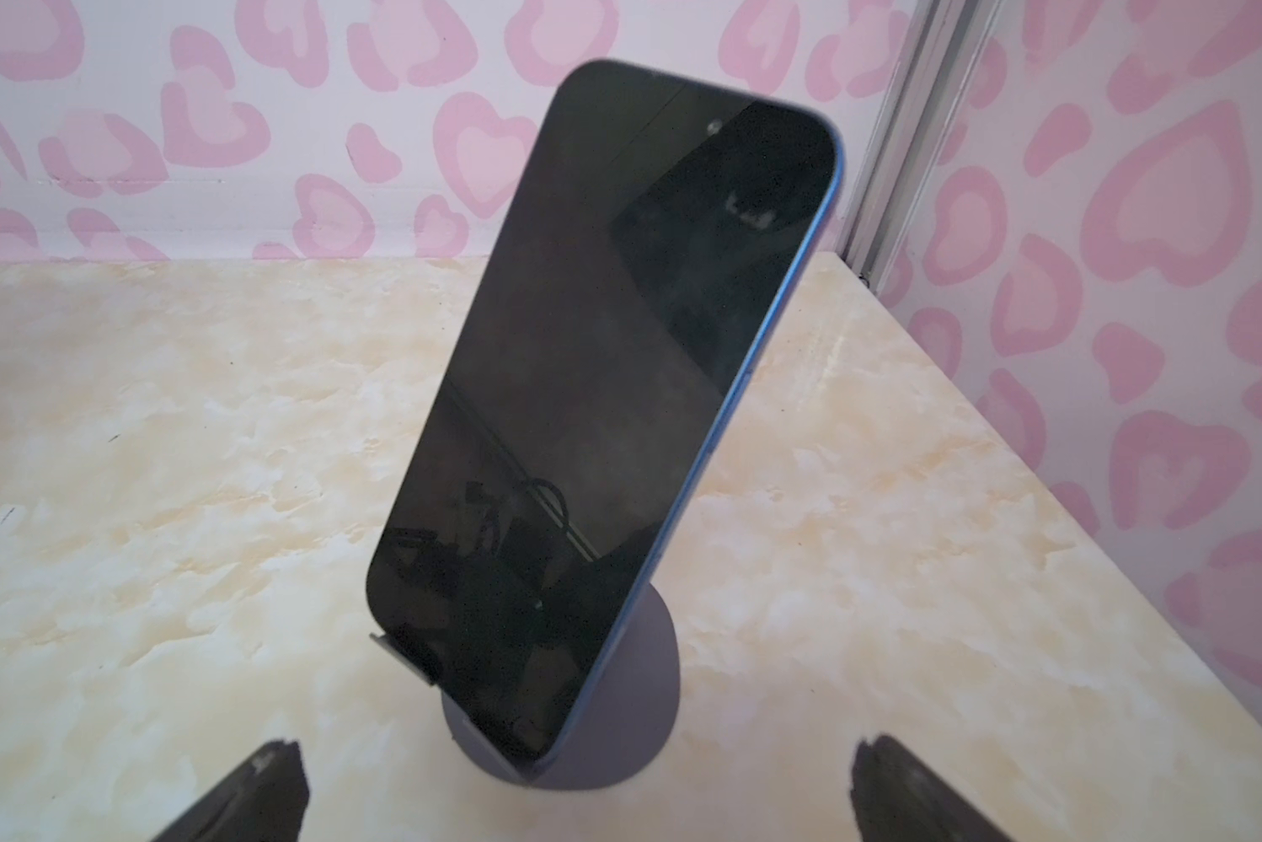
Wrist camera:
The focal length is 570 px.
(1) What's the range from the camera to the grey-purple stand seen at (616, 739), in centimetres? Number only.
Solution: 18.1
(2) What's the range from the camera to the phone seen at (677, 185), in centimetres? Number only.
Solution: 12.1
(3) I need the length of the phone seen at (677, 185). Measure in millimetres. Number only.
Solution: 144
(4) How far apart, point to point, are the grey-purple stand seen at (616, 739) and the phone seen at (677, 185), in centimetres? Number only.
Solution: 15.2
